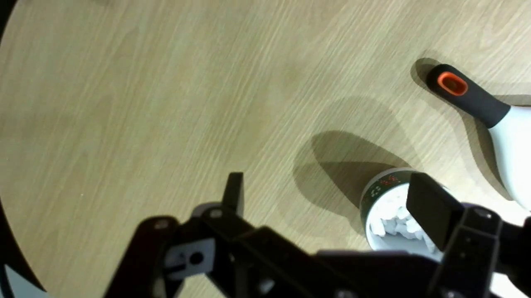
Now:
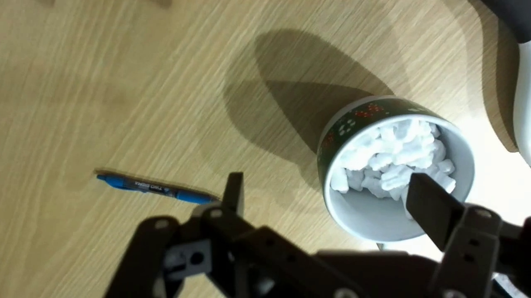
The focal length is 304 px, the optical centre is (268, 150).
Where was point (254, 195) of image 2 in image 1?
[317, 241]
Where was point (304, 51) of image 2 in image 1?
[343, 142]
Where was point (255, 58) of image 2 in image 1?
[312, 150]
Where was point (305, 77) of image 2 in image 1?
[346, 158]
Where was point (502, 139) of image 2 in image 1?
[500, 190]
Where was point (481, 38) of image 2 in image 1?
[463, 125]
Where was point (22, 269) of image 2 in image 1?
out of view
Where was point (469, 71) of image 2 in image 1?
[460, 146]
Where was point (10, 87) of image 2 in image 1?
[163, 178]
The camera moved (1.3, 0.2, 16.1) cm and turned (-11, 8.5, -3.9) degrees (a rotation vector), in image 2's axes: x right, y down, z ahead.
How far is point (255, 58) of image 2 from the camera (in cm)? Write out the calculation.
Same point in image 1: (312, 150)
Lens distortion: small
With the camera's turn undone = (312, 150) rotated by (11, -8.5, 3.9) degrees = (269, 93)
Shift in y = 93 − 58 = 35 px
Pixels from centre = 93 − 150 = -57 px
Depth = (focal length × move down − pixels from centre × move ahead) / shift = (304 × 0.2 − (-57) × 16.1) / 35 = (60.8 − (-917.7)) / 35 = 978.5 / 35 = 28.0 cm
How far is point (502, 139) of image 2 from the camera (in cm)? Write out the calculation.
Same point in image 1: (500, 190)
Lens distortion: small
With the camera's turn undone = (500, 190) rotated by (11, -8.5, 3.9) degrees = (433, 143)
Shift in x = 433 − 502 = -69 px
Pixels from centre = 433 − 268 = 165 px
Depth = (focal length × move right − pixels from centre × move ahead) / shift = (304 × 1.3 − 165 × 16.1) / (-69) = (395.2 − 2656.5) / (-69) = -2261.3 / (-69) = 32.8 cm
